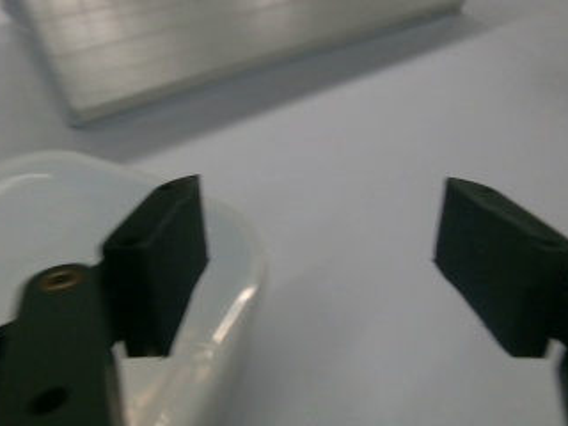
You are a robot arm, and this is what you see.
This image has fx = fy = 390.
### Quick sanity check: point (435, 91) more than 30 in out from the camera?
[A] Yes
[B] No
B

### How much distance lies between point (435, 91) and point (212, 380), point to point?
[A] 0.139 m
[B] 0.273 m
B

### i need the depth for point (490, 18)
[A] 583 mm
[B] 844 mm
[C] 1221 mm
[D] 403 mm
D

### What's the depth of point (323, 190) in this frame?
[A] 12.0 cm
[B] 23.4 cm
B

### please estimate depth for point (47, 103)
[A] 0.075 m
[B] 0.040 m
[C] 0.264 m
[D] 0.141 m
C

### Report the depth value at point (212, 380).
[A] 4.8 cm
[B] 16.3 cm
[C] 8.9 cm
B

